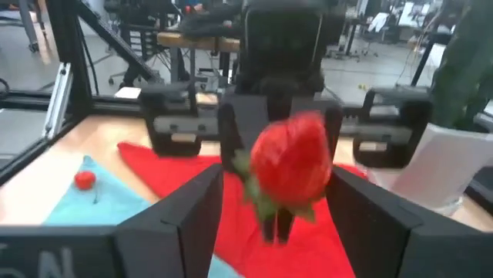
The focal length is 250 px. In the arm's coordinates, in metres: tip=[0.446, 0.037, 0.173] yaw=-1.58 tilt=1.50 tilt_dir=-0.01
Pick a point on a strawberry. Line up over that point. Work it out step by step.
Strawberry: pixel (291, 166)
Spot straight below the gripper: below the image
Error right in the image ≈ 0.004 m
Error up in the image ≈ -0.013 m, after correcting for the viewing angle (in raw pixels, the point is above the landing spot)
Image right, in the arm's axes = (cos(yaw), sin(yaw)) = (cos(-1.58), sin(-1.58)) = (-0.009, -1.000)
Image up, in the arm's axes = (-sin(yaw), cos(yaw)) = (1.000, -0.009)
Move = error right * image right + error up * image up = 0.004 * (-0.009, -1.000) + (-0.013) * (1.000, -0.009) = (-0.013, -0.004) m
Goal = tip + move = (0.446, 0.037) + (-0.013, -0.004) = (0.433, 0.033) m
Length of the move = sqrt((-0.013)^2 + (-0.004)^2) = 0.014 m
Lined up to begin with (within 0.02 m)? 0.014 < 0.02, so yes
